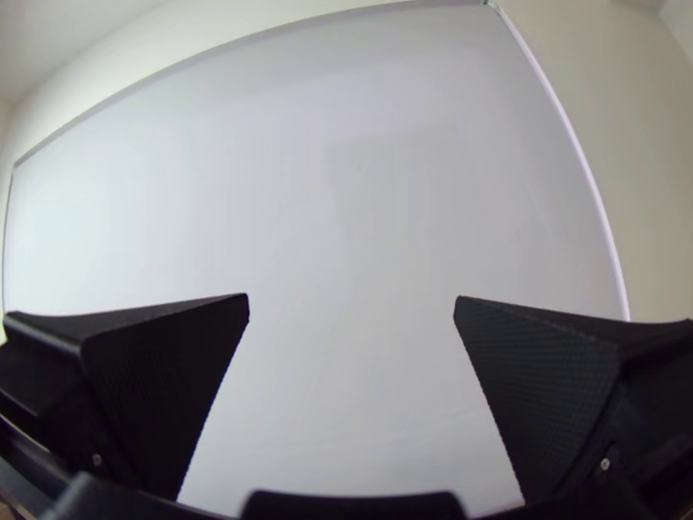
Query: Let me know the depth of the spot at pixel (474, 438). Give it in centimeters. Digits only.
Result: 53.3
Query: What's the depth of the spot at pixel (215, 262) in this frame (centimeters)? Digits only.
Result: 62.1
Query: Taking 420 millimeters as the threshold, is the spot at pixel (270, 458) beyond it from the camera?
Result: Yes
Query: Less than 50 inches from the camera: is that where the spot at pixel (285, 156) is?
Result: Yes
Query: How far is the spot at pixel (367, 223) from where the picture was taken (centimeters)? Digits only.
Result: 60.0
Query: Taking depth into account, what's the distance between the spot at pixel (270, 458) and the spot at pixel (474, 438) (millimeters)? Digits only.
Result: 393
